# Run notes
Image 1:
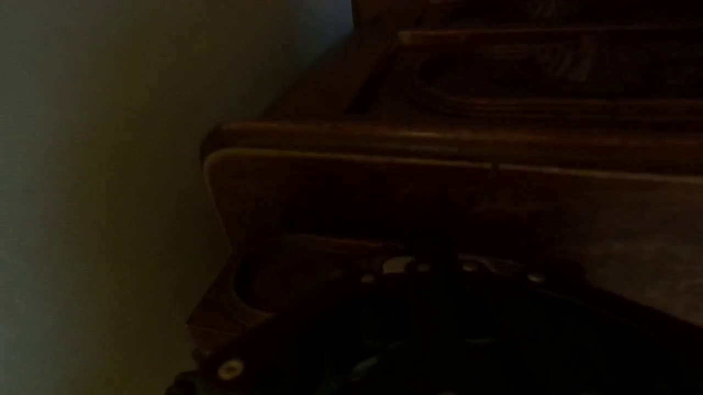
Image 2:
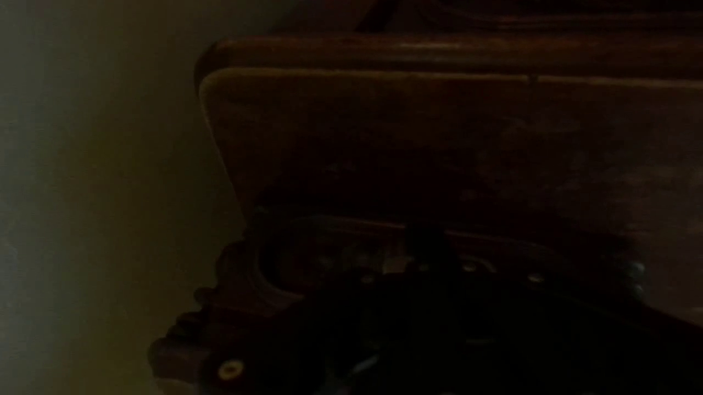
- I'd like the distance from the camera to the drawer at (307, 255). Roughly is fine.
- 224 millimetres.
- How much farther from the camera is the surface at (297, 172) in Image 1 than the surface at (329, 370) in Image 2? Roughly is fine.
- 127 millimetres.
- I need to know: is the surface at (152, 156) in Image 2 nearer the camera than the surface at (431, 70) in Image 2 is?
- Nope.
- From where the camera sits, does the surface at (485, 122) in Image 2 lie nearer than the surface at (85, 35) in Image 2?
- Yep.
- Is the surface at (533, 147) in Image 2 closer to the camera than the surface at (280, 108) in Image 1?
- Yep.
